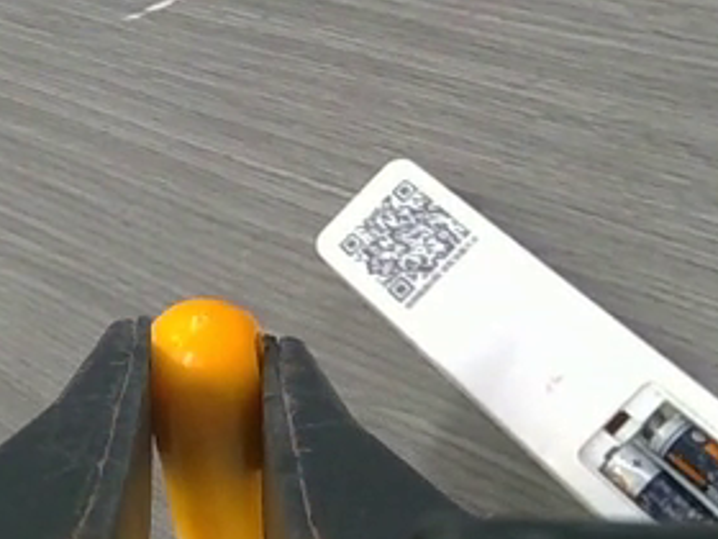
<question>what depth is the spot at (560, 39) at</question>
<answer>The camera depth at the spot at (560, 39) is 0.293m.</answer>
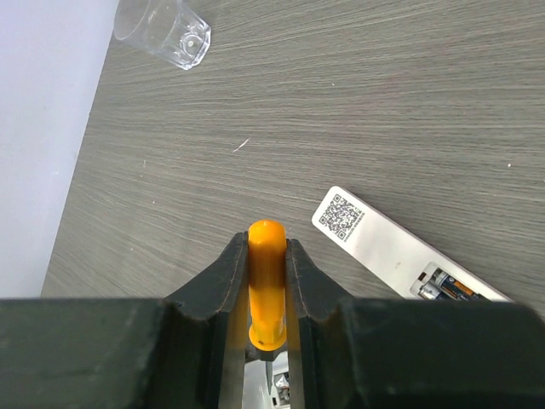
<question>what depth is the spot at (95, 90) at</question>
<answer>The camera depth at the spot at (95, 90) is 0.615m.</answer>
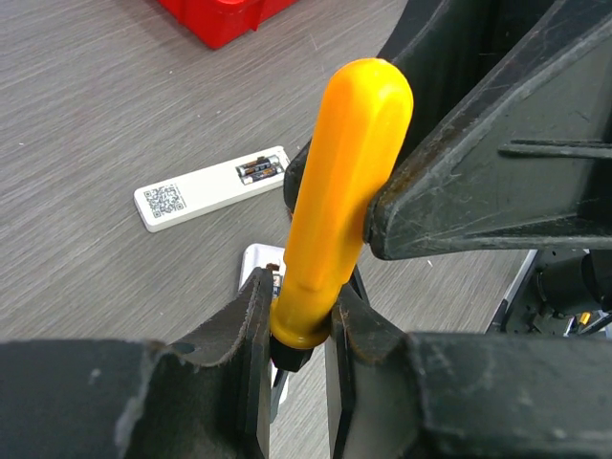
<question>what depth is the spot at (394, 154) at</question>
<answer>The camera depth at the spot at (394, 154) is 0.078m.</answer>
